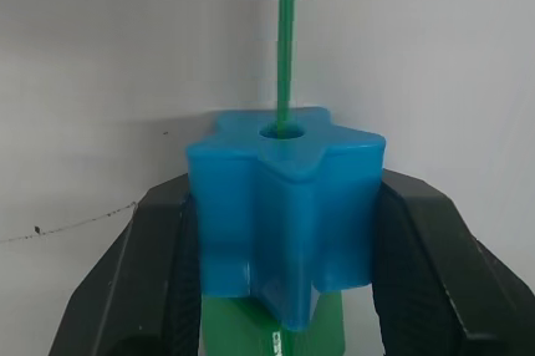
The light blue plastic block at [283, 203] is roughly 3 cm across.
The light blue plastic block at [283, 203] appears at a camera distance of 8 cm.
